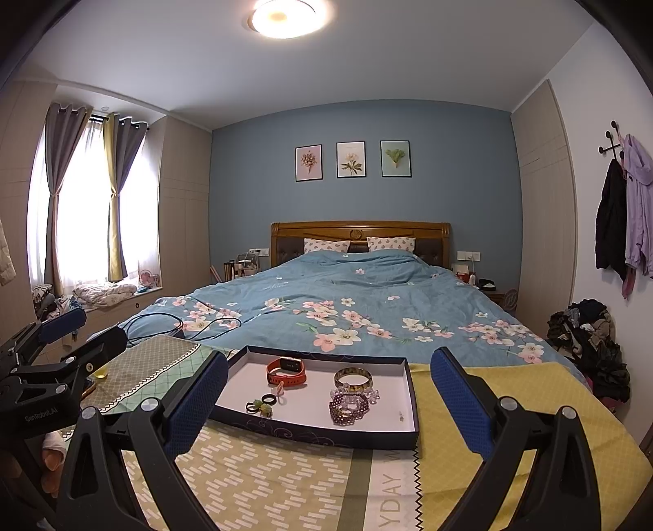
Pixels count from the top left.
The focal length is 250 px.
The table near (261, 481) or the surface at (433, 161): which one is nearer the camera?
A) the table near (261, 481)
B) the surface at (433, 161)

A)

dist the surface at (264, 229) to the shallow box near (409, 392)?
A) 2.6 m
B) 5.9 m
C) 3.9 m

A)

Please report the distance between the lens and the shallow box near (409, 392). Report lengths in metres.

0.3 m

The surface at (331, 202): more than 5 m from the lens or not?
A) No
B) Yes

A)

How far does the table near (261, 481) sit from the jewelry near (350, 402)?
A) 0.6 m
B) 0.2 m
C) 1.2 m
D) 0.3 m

B)

